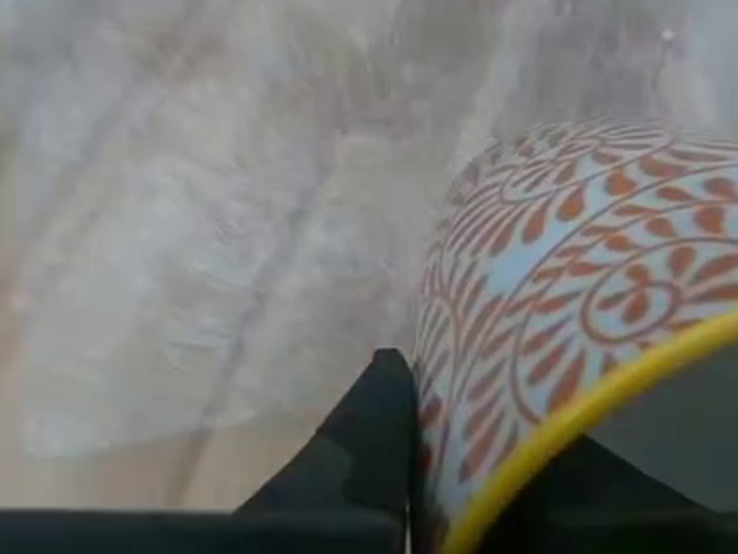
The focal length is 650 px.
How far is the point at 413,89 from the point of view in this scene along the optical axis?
0.278m

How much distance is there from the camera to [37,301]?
0.227 metres

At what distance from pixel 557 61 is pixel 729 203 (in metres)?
0.244

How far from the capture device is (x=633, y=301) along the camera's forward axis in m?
0.069

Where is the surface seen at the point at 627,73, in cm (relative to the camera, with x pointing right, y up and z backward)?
(12.3, 9.7, -30.7)

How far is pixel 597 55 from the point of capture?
30.5cm

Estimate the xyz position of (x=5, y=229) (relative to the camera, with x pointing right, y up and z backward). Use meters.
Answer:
(-0.130, 0.017, -0.228)

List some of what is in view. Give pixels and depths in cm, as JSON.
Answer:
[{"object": "mug", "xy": [617, 299], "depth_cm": 7.1}]

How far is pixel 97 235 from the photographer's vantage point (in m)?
0.236

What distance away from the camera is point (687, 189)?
83 millimetres

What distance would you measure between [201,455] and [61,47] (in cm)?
16.2

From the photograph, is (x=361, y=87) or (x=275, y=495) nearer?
(x=275, y=495)

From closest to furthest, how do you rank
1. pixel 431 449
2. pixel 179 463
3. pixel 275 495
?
pixel 275 495 → pixel 431 449 → pixel 179 463

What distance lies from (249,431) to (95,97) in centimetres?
13.9

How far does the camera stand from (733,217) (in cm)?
7.3

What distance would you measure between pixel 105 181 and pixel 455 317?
7.31 inches

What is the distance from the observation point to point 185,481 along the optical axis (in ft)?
0.755

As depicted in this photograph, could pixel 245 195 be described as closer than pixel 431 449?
No
